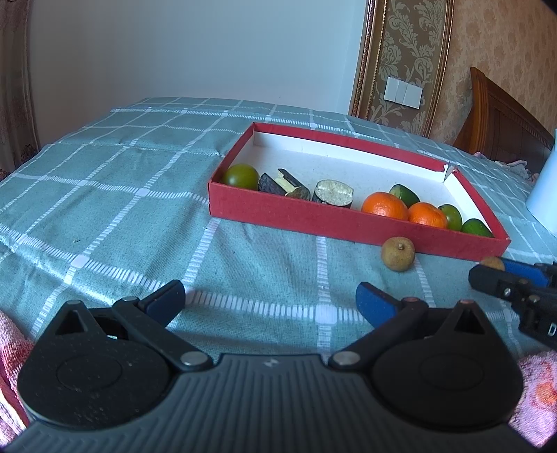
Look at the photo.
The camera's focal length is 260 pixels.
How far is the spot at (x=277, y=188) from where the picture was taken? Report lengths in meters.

0.212 meters

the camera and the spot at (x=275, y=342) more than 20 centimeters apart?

nope

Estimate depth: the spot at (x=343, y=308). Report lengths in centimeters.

15.5 centimeters

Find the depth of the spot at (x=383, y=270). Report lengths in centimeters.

19.1 centimeters

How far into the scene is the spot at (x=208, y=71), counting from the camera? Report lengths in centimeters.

74.1 centimeters

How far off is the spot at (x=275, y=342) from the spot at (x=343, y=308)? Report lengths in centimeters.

5.0 centimeters

